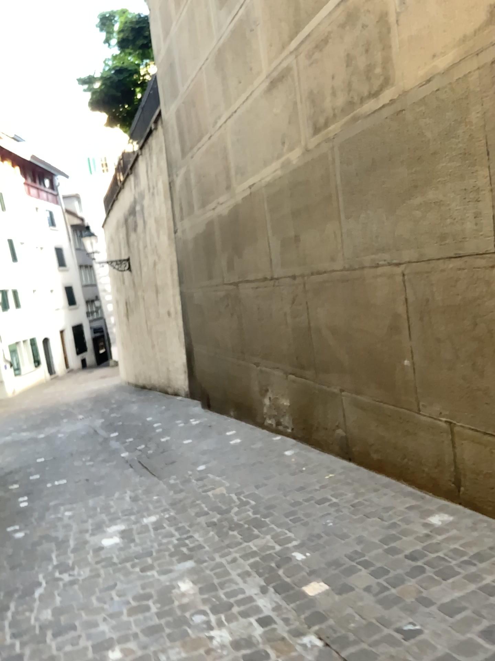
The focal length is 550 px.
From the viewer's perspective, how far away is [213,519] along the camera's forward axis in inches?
142

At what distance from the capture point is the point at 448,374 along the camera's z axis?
119 inches

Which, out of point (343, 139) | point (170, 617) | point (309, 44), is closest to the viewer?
point (170, 617)

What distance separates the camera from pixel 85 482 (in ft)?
16.2

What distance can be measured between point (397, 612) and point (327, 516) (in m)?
1.07

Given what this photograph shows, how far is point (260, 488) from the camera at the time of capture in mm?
4055

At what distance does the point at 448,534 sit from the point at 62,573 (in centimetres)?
209

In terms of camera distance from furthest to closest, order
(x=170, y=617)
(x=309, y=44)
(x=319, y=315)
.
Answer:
(x=319, y=315) → (x=309, y=44) → (x=170, y=617)

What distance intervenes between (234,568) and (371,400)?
5.08 ft

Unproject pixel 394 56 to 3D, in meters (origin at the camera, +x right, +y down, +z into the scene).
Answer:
(0.81, -1.46, 3.04)

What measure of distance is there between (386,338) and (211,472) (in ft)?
6.63

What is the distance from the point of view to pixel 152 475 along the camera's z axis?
4906mm

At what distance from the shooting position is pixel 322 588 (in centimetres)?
250

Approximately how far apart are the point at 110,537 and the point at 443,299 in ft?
8.20

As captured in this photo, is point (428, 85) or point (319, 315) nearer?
point (428, 85)

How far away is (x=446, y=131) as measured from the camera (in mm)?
2736

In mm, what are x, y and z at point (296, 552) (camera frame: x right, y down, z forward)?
(262, 1197, 2900)

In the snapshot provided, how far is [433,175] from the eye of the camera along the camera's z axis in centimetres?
287

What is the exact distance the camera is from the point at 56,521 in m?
4.01

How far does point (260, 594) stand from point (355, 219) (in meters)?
2.32

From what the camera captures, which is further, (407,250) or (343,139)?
(343,139)

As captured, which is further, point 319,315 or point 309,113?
point 319,315

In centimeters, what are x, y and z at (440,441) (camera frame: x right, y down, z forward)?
(112, 68, 318)
